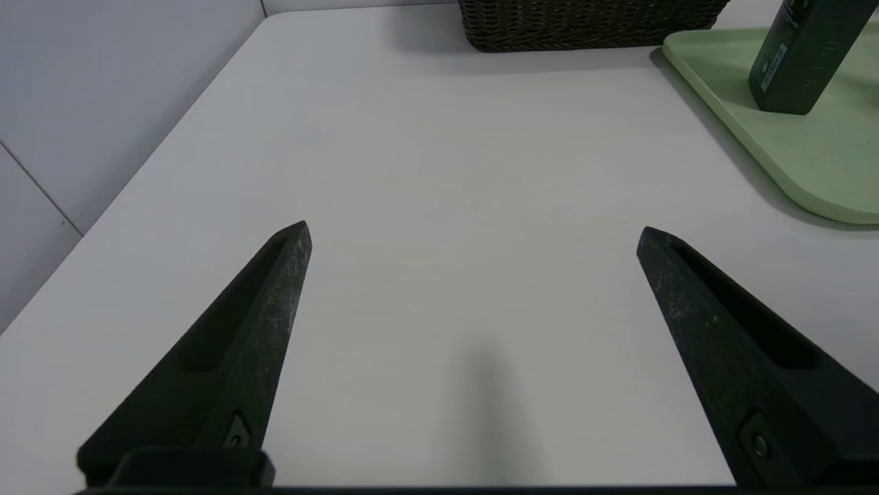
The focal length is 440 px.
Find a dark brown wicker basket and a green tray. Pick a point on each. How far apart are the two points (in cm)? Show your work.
Dark brown wicker basket: pixel (508, 25), depth: about 41.3 cm
Green tray: pixel (816, 148), depth: about 29.2 cm
Offset in the image plane: about 23.5 cm
Depth offset = 41.3 - 29.2 = 12.1 cm
Distance = sqrt(offset in the image plane^2 + depth offset^2) = sqrt(23.5^2 + 12.1^2) = 26.4 cm
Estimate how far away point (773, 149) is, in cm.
29.5
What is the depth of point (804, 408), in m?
0.07
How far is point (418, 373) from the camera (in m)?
0.20
